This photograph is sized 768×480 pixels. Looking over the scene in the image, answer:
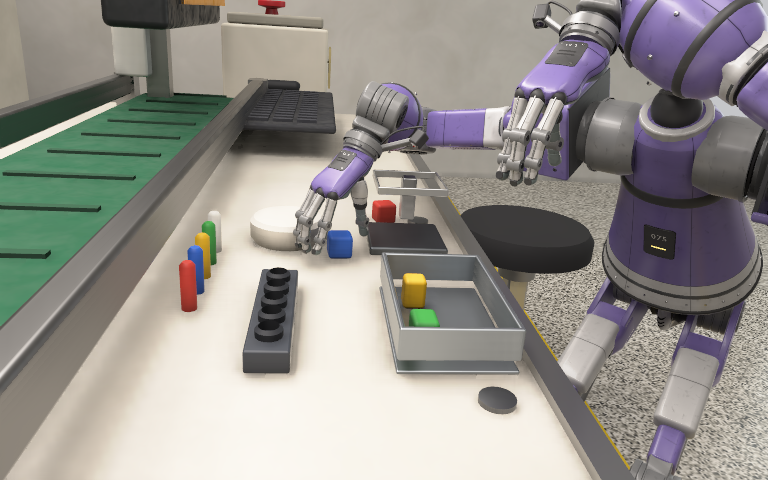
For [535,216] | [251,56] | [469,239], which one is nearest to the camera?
[469,239]

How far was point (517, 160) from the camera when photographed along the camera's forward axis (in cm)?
62.5

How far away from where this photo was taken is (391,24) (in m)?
4.42

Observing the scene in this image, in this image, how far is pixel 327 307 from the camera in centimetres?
80.2

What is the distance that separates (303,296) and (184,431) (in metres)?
0.30

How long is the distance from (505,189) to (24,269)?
417.3cm

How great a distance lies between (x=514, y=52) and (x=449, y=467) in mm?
4447

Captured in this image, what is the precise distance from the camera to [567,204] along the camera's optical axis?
4.33 metres

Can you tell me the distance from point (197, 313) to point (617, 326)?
0.86m

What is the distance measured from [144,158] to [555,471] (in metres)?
0.97

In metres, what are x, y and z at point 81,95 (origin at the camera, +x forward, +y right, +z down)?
(1.548, -0.774, -0.370)

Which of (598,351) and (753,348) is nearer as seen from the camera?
(598,351)

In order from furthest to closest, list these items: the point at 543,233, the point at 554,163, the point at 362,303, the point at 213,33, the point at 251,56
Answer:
the point at 213,33 → the point at 251,56 → the point at 543,233 → the point at 362,303 → the point at 554,163

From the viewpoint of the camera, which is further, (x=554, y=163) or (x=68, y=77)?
(x=68, y=77)

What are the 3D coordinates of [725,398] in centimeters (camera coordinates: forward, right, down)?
(213.3, 120.4, 55.9)

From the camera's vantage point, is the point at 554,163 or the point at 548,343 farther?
the point at 548,343

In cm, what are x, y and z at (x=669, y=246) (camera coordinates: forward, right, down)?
(104.3, 49.2, 1.1)

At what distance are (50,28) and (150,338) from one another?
14.348ft

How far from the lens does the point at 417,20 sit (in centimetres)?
442.4

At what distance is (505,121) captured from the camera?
1074 millimetres

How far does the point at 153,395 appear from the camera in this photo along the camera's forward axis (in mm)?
600

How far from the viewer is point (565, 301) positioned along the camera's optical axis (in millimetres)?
2800

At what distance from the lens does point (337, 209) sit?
1202 millimetres
